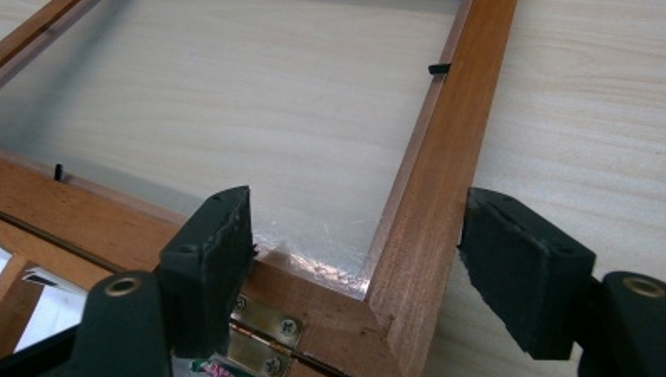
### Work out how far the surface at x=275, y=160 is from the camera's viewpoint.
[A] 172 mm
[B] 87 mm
A

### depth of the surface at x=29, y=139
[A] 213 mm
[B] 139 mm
A

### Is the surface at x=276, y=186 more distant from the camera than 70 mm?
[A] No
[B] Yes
B

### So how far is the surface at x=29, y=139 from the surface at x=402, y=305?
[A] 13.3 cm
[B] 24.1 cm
B

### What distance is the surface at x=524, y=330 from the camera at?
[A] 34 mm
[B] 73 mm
B

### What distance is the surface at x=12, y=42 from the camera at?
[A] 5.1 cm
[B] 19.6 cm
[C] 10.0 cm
B

